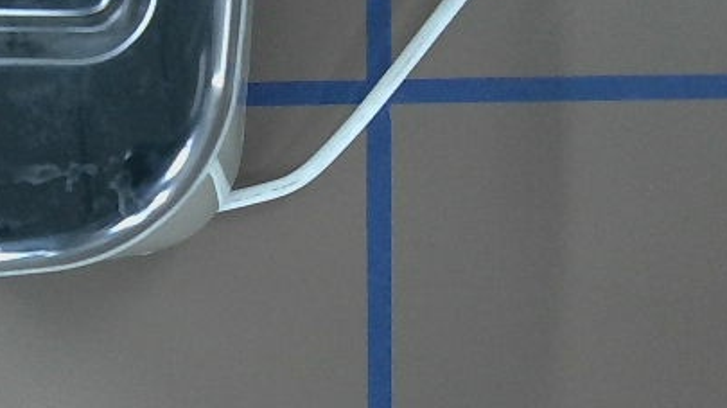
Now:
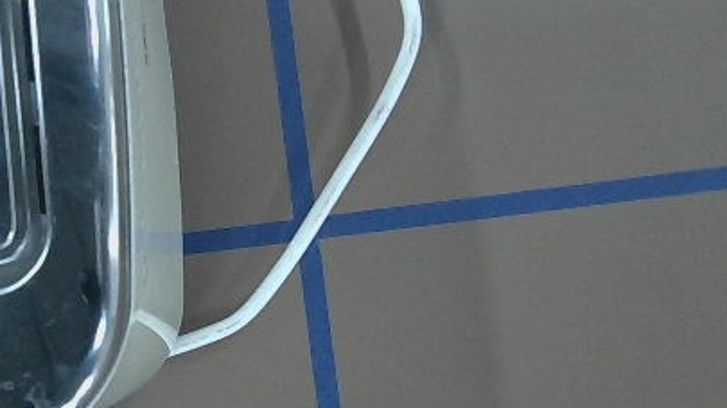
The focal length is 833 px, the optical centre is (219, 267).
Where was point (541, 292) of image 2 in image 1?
[620, 186]
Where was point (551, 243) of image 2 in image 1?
[639, 135]
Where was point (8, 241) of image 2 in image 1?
[102, 5]
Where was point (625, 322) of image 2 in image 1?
[704, 228]
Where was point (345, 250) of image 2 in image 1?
[417, 119]
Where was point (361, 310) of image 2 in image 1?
[427, 185]
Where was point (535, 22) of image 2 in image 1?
out of view
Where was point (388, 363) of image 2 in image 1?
[448, 245]
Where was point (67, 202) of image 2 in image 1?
out of view
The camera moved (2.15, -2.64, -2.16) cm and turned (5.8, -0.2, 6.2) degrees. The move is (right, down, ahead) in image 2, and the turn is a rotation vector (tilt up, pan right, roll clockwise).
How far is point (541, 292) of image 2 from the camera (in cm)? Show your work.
In image 1: (620, 186)
Lens distortion: small
With the camera's turn undone = (620, 186) rotated by (-5.8, 0.2, -6.2) degrees = (614, 228)
Disparity in x = 614 - 541 = 73 px
Pixels from centre = 614 - 219 = 395 px
Depth = (focal length × move right - pixels from centre × move ahead) / disparity = (833 × 2.15 - 395 × (-2.16)) / 73 = (1790.95 - (-853.2)) / 73 = 2644.15 / 73 = 36.2 cm
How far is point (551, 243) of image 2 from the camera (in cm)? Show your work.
In image 1: (639, 135)
Lens distortion: small
With the camera's turn undone = (639, 135) rotated by (-5.8, 0.2, -6.2) degrees = (625, 176)
Disparity in x = 625 - 551 = 74 px
Pixels from centre = 625 - 219 = 406 px
Depth = (focal length × move right - pixels from centre × move ahead) / disparity = (833 × 2.15 - 406 × (-2.16)) / 74 = (1790.95 - (-876.96)) / 74 = 2667.91 / 74 = 36.1 cm
